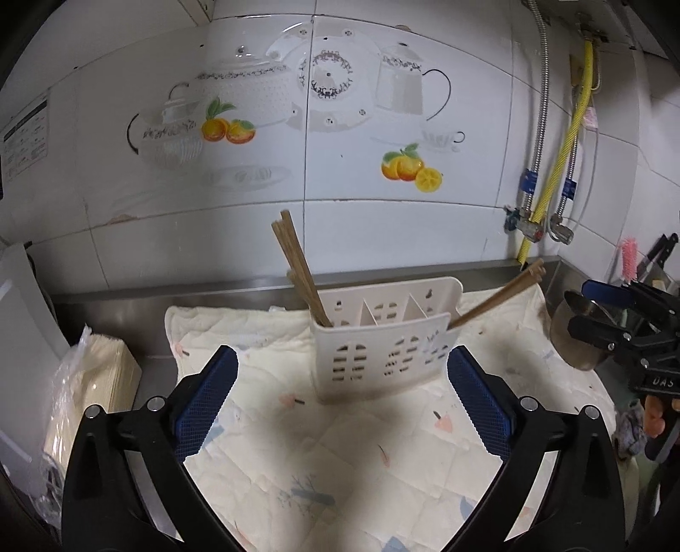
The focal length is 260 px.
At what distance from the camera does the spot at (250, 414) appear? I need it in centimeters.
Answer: Close to 28.0 cm.
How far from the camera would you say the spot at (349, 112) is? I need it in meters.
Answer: It's roughly 0.271 m from the lens.
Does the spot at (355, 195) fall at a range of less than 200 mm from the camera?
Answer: no
